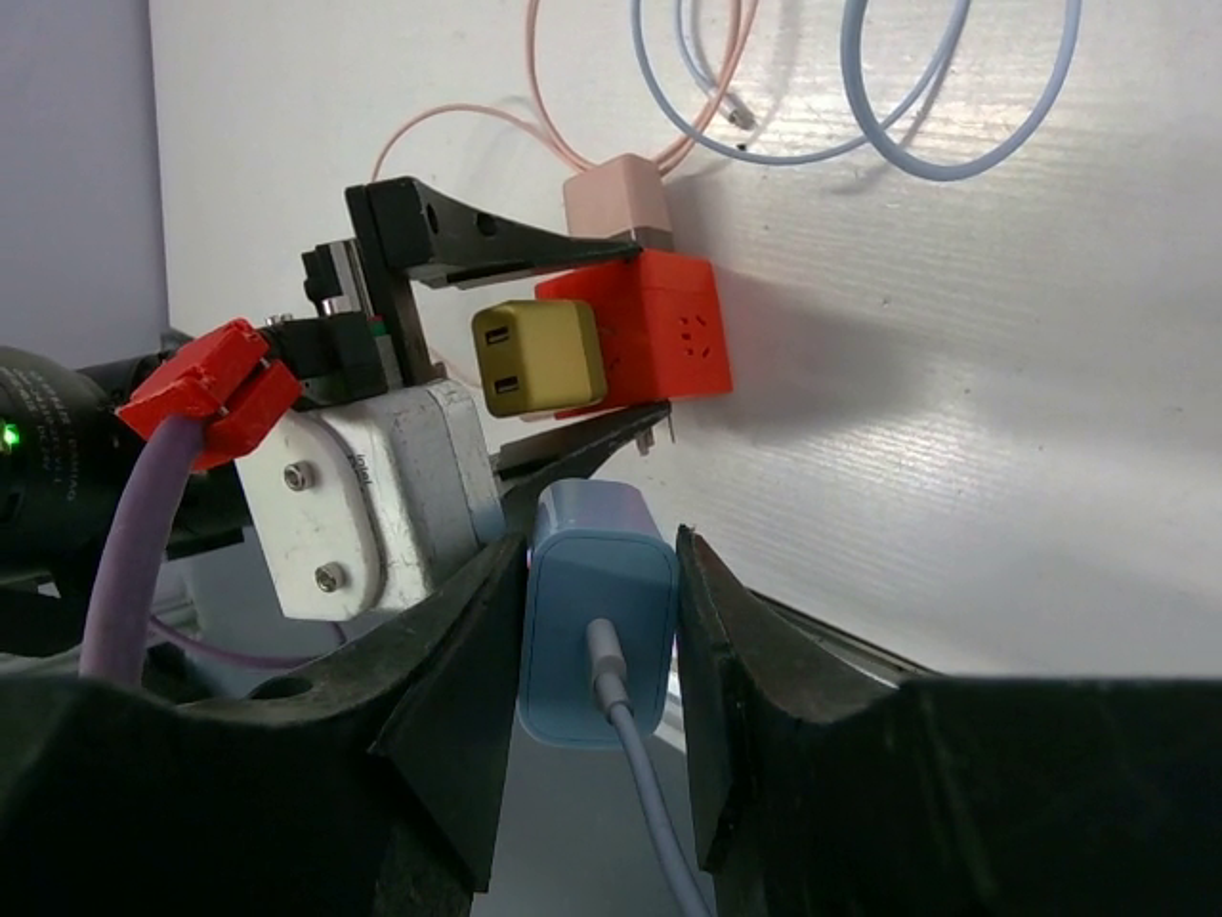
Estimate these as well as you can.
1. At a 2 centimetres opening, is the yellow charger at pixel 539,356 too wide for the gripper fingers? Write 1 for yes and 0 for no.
1
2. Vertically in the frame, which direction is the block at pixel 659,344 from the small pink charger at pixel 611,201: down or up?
Down
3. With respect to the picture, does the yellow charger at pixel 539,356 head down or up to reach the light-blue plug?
Down
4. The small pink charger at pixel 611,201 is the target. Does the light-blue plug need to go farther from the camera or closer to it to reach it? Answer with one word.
Farther
